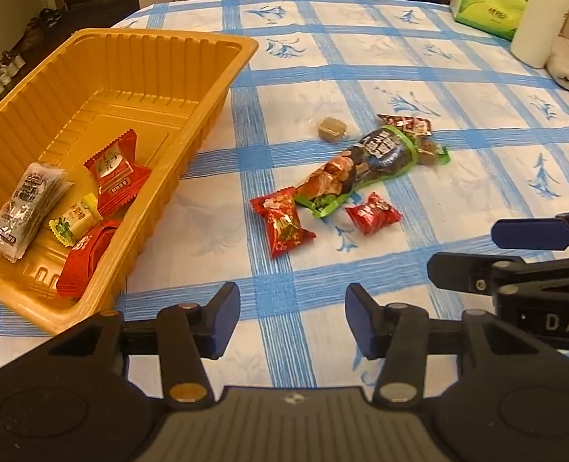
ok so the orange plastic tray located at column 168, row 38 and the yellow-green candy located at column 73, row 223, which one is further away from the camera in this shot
the orange plastic tray

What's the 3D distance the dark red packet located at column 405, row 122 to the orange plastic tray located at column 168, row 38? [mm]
229 millimetres

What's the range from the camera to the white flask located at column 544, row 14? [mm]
349 millimetres

